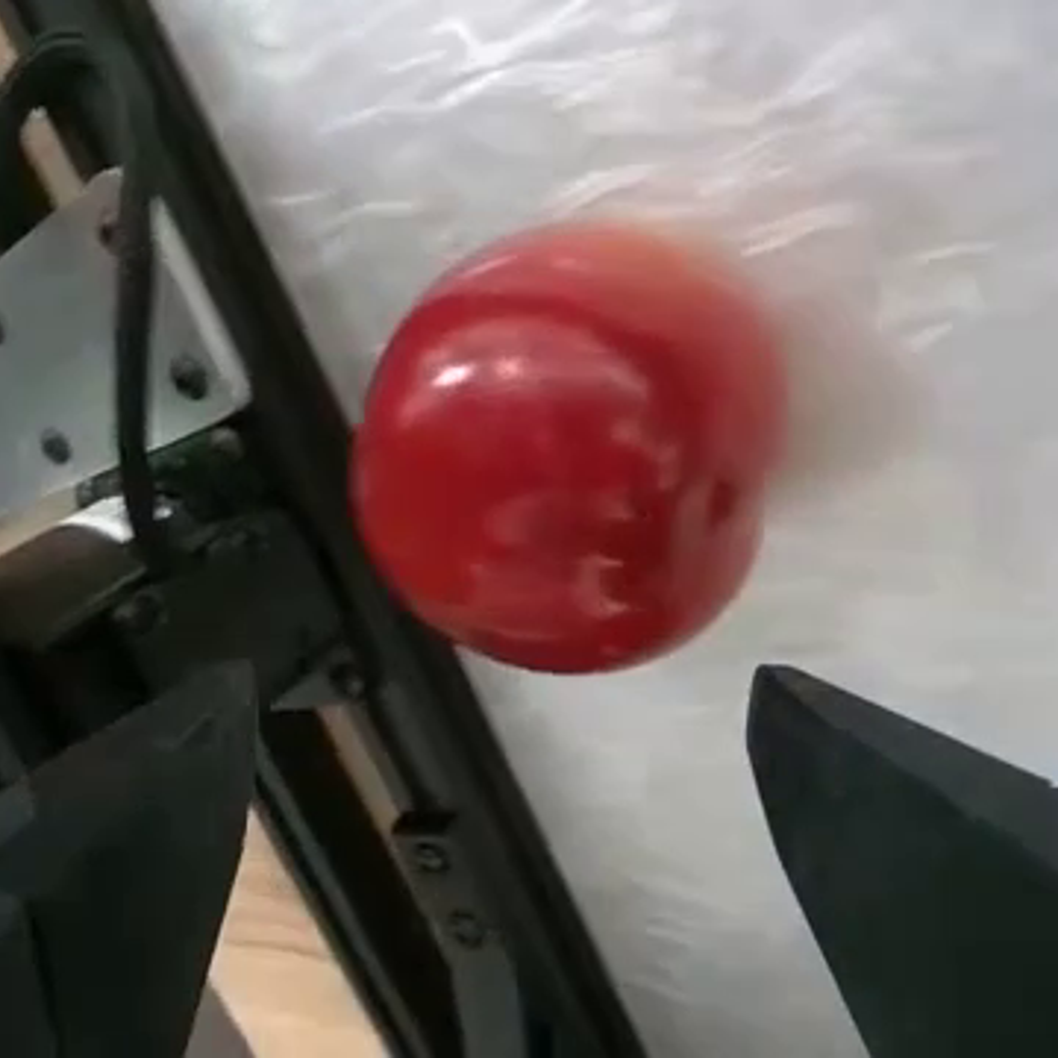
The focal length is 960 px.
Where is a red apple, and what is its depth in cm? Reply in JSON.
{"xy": [565, 456], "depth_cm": 13.4}
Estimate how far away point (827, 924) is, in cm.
9.0
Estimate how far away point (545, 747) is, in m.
0.234
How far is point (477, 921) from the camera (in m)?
0.253
